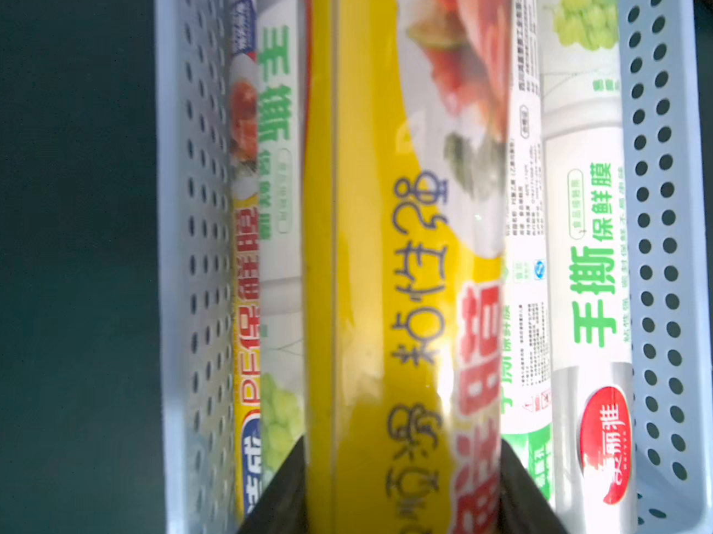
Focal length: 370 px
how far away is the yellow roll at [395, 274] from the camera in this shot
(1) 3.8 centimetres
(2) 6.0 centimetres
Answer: (2)
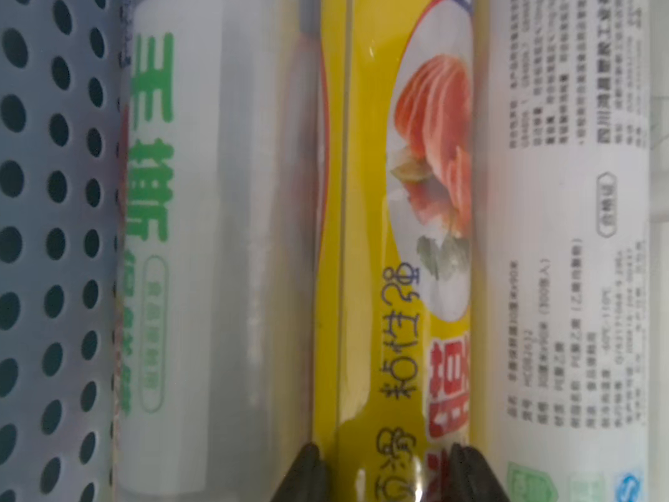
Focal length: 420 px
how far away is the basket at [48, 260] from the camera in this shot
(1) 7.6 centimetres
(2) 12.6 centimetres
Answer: (2)
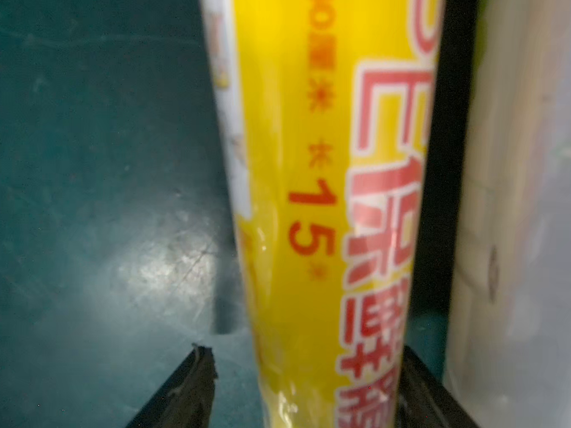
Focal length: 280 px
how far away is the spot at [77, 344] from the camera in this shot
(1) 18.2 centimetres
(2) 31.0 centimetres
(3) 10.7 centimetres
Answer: (3)
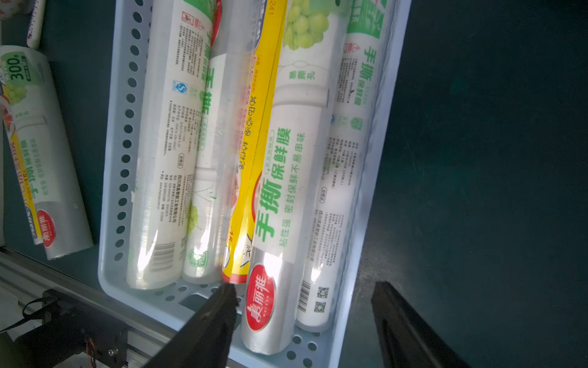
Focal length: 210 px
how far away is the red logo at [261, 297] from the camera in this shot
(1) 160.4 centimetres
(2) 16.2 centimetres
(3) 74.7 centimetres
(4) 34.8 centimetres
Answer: (2)
